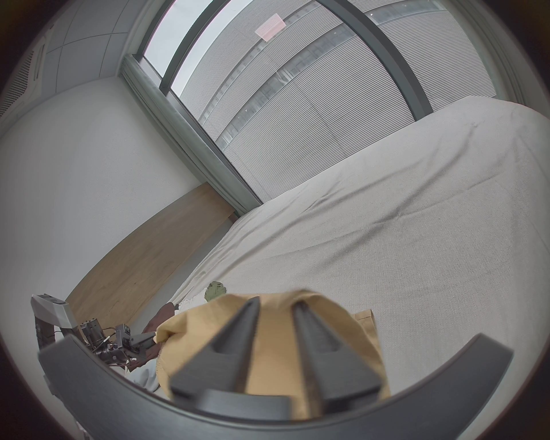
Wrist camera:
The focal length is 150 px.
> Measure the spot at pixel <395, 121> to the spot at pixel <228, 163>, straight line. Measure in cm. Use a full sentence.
A string stretched from the spot at pixel <395, 121> to the spot at pixel <228, 163> would measure 126.2 cm.
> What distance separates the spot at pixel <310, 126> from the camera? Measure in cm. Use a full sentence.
The estimated depth of the spot at pixel <310, 126> from the camera is 83.9 cm.
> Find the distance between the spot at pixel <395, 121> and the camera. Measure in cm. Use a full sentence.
From where the picture was taken, the spot at pixel <395, 121> is about 61.0 cm away.
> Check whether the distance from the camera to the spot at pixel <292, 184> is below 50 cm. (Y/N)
N.
